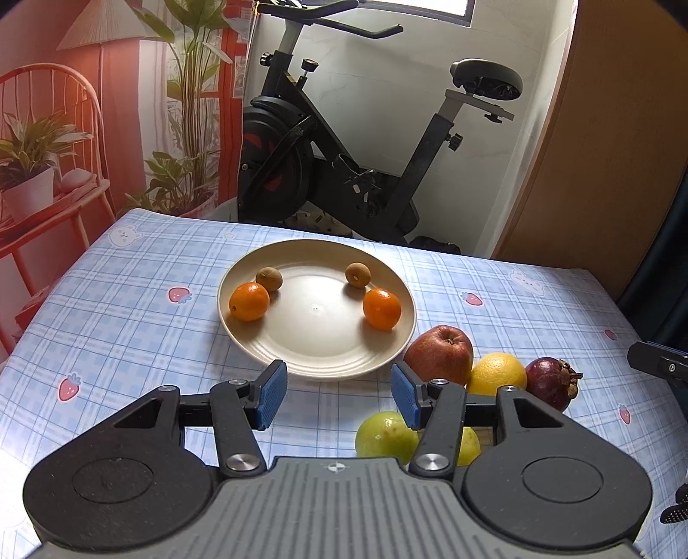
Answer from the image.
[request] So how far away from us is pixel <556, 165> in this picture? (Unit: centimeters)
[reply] 45.8 cm from the camera.
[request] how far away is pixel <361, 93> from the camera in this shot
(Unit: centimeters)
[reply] Approximately 109.7 cm.
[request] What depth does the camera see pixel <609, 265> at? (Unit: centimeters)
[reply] It's roughly 49.0 cm from the lens.
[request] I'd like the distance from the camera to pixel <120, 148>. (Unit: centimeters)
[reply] Roughly 60.7 cm from the viewpoint.
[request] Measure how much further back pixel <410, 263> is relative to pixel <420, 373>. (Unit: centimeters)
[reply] 18.7 cm farther.
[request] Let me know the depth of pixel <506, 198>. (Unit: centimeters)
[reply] Somewhere near 79.9 cm.
